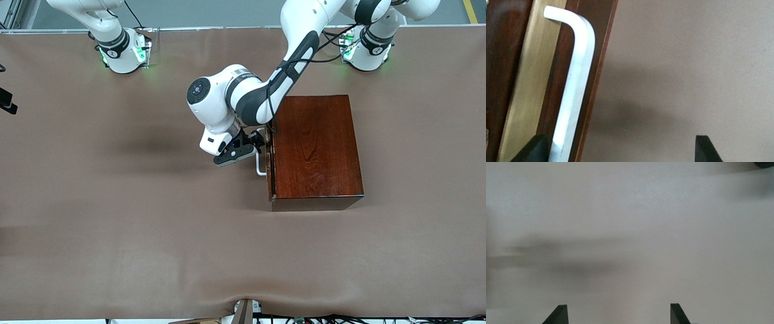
sideways and vertical correction to aim the gripper at the drawer near <527, 27>?

2.0in to the left, 3.1in up

